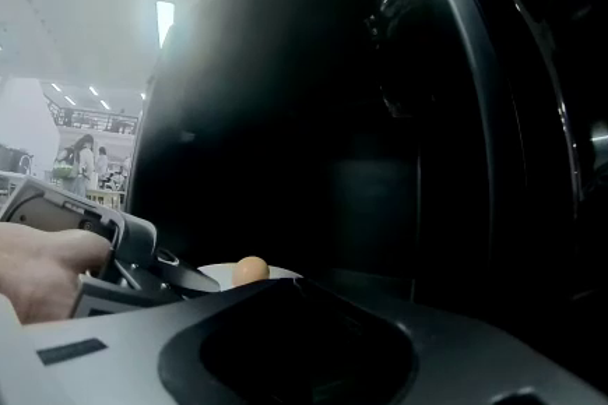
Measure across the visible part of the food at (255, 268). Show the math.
Actual size: about 3.9 cm
Endpoints: (234, 274), (268, 265)
Size in pixels = sqrt((268 - 234)^2 + (274 - 265)^2) = 35 px
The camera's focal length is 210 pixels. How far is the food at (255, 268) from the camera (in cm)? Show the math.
Distance = focal length * actual size / size in pixels = 210 * 3.9 / 35 = 23.4 cm
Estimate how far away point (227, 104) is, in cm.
33.1
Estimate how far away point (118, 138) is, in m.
3.305
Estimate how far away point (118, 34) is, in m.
1.942
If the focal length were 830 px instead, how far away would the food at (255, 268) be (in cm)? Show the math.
Distance = focal length * actual size / size in pixels = 830 * 3.9 / 35 = 92.5 cm
